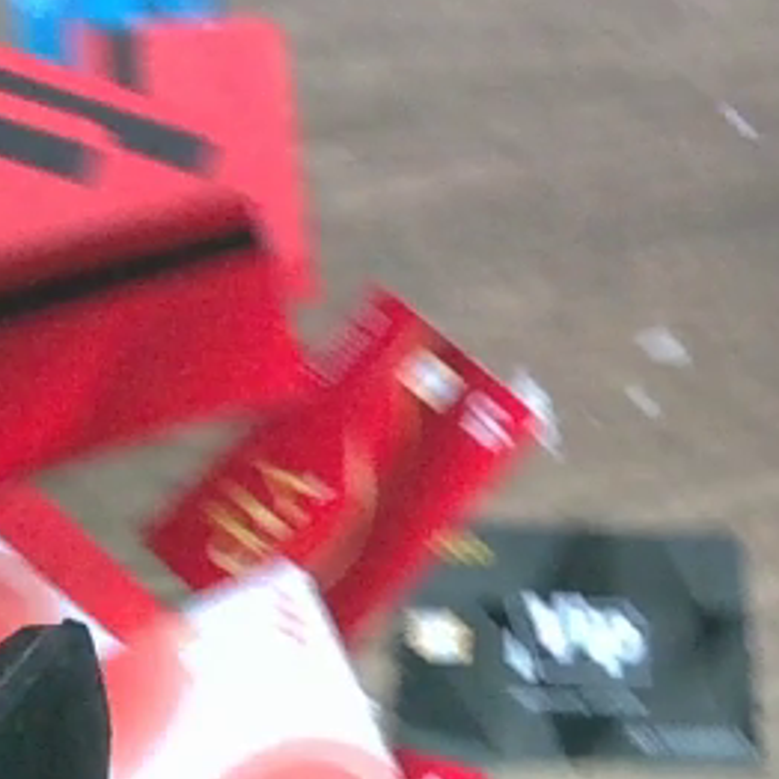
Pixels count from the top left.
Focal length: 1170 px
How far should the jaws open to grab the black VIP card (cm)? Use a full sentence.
The width across the black VIP card works out to 5.1 centimetres.
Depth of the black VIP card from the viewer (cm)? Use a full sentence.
Relative to the camera, the black VIP card sits at a depth of 26.8 centimetres.
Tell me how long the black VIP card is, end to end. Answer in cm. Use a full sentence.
At full length, the black VIP card measures close to 8.3 centimetres.
